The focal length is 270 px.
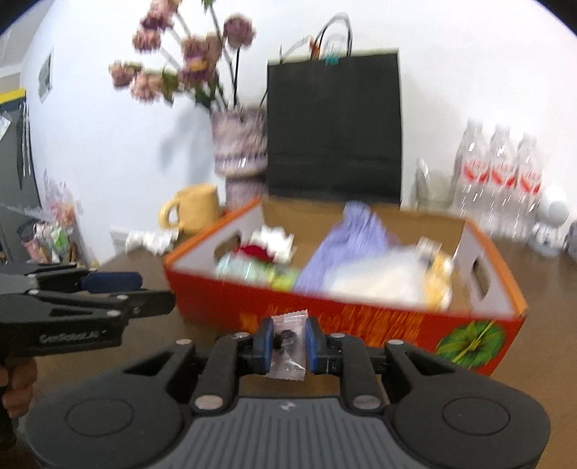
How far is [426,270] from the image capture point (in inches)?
9.09

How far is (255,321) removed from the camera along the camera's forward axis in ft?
0.76

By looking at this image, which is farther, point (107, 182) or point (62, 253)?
point (62, 253)

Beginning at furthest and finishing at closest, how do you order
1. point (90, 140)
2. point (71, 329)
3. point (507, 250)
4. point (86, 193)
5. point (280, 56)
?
point (86, 193) → point (90, 140) → point (280, 56) → point (507, 250) → point (71, 329)

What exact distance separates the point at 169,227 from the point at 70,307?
1.381 feet

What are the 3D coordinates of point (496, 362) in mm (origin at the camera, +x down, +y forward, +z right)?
(85, 163, 174)

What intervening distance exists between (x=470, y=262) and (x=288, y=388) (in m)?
0.27

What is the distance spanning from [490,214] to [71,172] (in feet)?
6.09

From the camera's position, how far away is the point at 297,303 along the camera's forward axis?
20.2 centimetres

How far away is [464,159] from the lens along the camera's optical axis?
1.290 ft

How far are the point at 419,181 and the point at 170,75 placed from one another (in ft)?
1.88

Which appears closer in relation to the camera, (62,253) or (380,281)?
(380,281)

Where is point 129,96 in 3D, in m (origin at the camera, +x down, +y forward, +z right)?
(-0.594, 0.710, -0.581)

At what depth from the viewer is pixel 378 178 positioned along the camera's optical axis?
42.2cm

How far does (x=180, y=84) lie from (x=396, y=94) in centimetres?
43.2

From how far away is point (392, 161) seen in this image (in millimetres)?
398

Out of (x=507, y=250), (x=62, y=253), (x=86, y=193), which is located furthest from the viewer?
(x=62, y=253)

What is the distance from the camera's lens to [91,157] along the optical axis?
0.95 m

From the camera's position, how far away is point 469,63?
1.072 feet

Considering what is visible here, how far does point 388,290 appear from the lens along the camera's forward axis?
0.659 ft

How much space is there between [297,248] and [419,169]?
308 millimetres

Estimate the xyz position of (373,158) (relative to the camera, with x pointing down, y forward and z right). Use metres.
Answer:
(-0.171, 0.412, 0.142)

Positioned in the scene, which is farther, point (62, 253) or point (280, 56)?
point (62, 253)
